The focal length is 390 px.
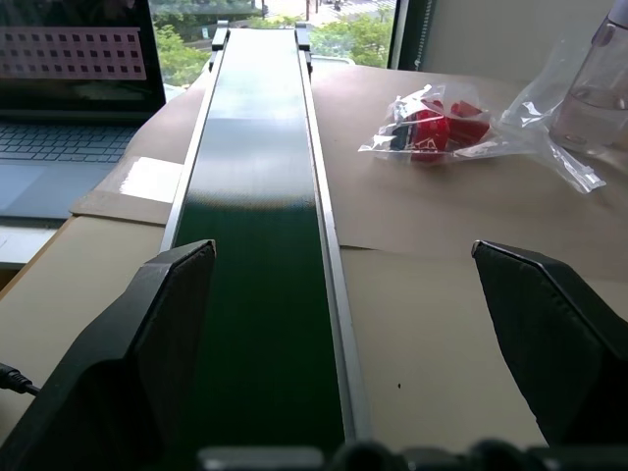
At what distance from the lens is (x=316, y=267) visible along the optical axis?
0.629 feet

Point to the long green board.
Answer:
(255, 244)

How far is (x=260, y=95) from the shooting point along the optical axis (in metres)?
0.343

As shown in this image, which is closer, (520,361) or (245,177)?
(520,361)

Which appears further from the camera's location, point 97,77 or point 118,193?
point 97,77

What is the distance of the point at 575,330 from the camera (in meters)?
0.065

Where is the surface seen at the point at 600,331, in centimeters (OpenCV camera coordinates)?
(4.6, 1.5, 6.1)

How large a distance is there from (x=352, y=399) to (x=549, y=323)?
0.089 metres

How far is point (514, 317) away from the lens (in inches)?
3.25

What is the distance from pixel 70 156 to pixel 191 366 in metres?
0.518

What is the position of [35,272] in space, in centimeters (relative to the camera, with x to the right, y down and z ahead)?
(-17.2, 2.1, 23.6)

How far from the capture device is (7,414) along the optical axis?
0.165m

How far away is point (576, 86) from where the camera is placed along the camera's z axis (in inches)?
14.91

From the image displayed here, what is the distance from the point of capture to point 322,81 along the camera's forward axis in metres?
0.523

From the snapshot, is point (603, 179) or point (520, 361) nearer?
point (520, 361)

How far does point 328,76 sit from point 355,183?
258 mm

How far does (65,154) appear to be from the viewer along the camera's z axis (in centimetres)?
49.4

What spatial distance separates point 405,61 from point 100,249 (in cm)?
71.0
